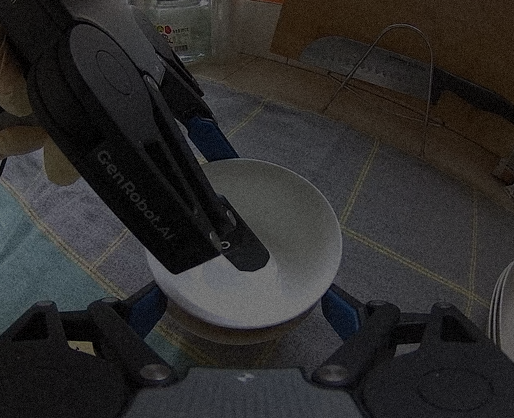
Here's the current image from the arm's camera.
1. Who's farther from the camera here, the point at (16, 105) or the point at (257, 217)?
point at (257, 217)
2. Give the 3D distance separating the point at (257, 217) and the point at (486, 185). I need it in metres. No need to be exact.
0.35
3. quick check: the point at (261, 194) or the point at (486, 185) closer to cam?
point at (261, 194)
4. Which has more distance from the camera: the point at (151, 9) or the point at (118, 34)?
point at (151, 9)
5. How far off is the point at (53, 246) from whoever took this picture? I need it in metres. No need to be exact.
0.23
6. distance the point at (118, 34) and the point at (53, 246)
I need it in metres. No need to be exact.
0.22
